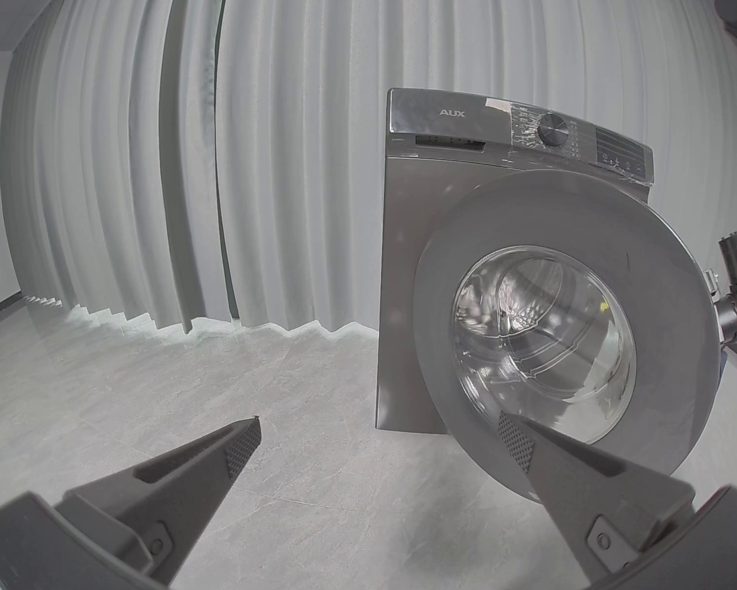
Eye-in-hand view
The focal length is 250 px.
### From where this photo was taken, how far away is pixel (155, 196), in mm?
~865 mm

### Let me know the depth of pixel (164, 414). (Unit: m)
~0.680 m

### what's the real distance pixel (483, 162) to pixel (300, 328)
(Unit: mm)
~1068 mm

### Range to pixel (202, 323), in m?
~1.208 m

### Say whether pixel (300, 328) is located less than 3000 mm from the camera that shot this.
Yes

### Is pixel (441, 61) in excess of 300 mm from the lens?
Yes

